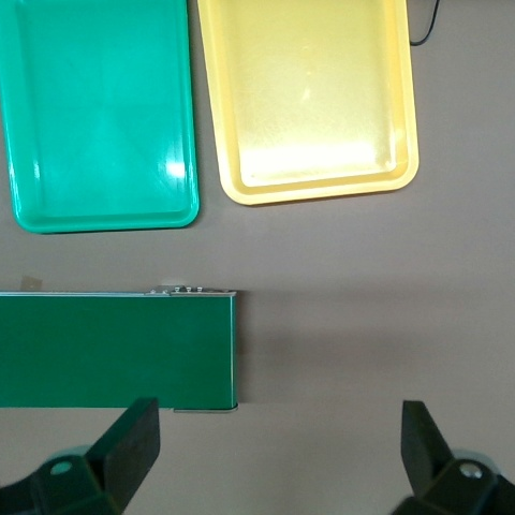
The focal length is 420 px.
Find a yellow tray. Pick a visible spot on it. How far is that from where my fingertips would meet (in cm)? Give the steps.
Where the fingertips would meet: pixel (284, 410), depth ≈ 16.4 cm
Yellow tray: pixel (312, 91), depth ≈ 56.3 cm
Forward = object depth - fingertip depth = 56.3 - 16.4 = 39.9 cm
Right of the fingertips ≈ 1.2 cm
Down from the fingertips ≈ -28.8 cm
Distance = √(forward² + right² + down²) = √(39.9² + 1.2² + (-28.8)²) = 49.2 cm
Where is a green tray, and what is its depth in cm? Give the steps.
Location: (92, 72)
Opposite edges: (3, 118), (191, 107)
Apparent size = √((191 - 3)² + (118 - 107)²) = 188 px
True size ≈ 24.8 cm
Distance from the camera = focal length · true size / apparent size = 420 · 24.8 / 188 = 55.4 cm
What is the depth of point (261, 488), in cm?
62.4
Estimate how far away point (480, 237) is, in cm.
58.5
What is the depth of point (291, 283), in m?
0.591
